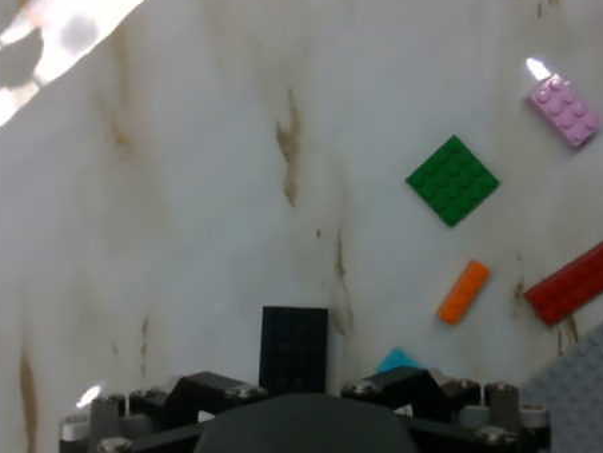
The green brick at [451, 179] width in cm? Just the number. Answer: 3.2
